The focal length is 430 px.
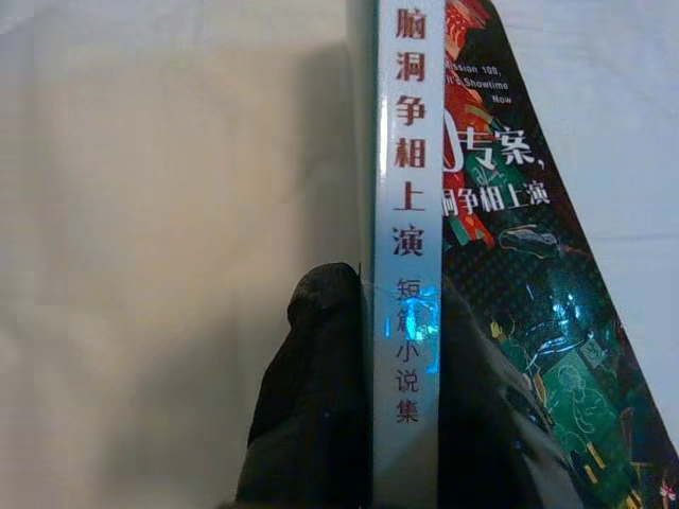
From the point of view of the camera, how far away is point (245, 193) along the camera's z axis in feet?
0.46

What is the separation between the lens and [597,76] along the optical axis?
7.05 inches

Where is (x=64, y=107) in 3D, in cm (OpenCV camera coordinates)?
(-9.0, -4.8, 13.9)

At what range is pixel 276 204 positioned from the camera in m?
0.14

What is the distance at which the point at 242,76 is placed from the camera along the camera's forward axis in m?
0.15

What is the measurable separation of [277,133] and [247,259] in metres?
0.05

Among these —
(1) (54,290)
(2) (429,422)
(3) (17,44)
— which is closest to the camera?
(2) (429,422)

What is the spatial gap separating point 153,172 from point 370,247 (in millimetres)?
100

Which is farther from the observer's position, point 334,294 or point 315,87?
point 315,87

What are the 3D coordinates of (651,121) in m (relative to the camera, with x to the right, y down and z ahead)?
(0.128, -0.056, 0.178)

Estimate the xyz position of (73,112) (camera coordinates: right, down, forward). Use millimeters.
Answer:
(-87, -46, 139)

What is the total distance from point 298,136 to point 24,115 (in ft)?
0.28

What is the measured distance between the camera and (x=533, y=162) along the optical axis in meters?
0.15

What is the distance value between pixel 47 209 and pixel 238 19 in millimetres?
95

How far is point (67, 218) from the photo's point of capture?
0.13 metres

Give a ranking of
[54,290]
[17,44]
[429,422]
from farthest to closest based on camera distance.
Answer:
[17,44], [54,290], [429,422]

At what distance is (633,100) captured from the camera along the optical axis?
0.589ft

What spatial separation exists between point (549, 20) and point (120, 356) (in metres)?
0.21

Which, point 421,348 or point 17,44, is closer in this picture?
point 421,348

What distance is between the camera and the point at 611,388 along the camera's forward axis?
0.13 metres

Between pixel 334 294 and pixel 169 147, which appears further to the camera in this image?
pixel 169 147

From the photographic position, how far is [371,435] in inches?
2.37

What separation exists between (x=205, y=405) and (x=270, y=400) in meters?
0.07
